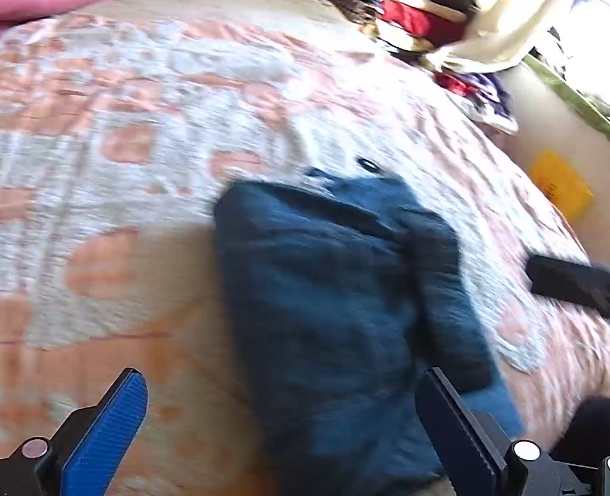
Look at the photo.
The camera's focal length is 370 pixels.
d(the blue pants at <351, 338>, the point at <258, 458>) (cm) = 7.6
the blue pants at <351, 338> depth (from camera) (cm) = 16.6
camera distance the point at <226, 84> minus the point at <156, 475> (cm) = 25.0
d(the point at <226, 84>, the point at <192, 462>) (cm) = 37.7
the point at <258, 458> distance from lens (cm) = 16.1
